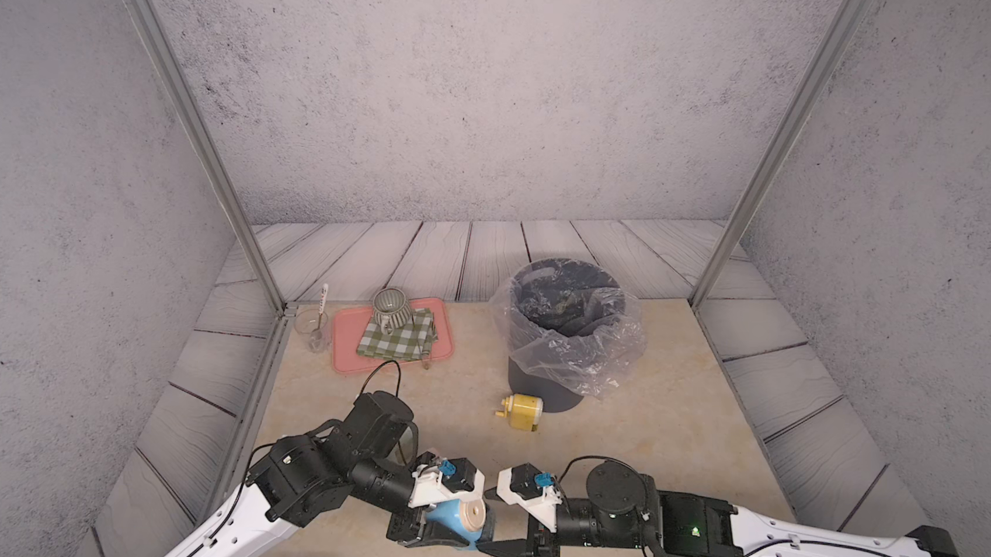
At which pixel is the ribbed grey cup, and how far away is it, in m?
(392, 312), 1.112 m
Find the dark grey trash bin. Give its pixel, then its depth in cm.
(564, 314), 97.4 cm
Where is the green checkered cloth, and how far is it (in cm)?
(416, 340), 113.2 cm
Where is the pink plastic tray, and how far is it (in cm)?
(350, 323), 118.8 cm
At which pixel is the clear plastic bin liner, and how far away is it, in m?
(568, 317), 0.991 m
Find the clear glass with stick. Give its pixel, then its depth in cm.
(313, 322), 112.6 cm
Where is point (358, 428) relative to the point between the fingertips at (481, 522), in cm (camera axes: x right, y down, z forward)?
-14.1, -14.9, -10.7
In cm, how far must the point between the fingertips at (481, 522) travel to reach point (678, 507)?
24.7
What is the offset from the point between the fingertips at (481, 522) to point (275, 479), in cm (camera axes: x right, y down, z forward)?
-21.4, -10.7, -15.0
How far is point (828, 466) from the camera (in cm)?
83.0
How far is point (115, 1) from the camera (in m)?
0.70
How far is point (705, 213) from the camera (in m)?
1.06
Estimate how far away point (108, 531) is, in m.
0.68
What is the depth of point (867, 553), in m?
0.45
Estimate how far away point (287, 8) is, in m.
0.76
